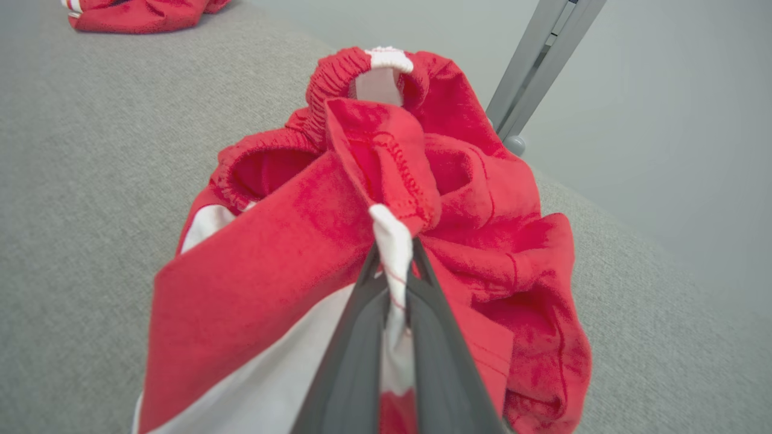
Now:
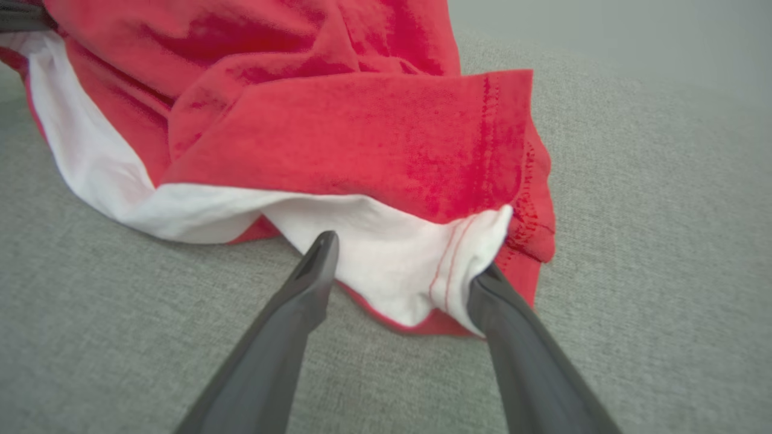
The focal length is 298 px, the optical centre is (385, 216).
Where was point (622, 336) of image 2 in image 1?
out of view
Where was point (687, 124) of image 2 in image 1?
out of view
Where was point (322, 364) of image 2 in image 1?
out of view
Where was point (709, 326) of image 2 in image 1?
out of view
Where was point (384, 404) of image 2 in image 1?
out of view
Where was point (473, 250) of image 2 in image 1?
moved
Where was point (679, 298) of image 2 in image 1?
out of view
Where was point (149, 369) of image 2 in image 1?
out of view
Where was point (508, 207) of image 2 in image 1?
moved
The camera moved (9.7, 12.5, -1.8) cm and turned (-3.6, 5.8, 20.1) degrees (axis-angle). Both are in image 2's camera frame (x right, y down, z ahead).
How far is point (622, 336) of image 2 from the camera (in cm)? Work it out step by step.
Same point in image 1: out of view, so can't triangulate
Depth by eye ≈ 10.7 cm
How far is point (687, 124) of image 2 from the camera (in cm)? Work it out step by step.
Same point in image 1: out of view, so can't triangulate
Depth by eye ≈ 20.2 cm
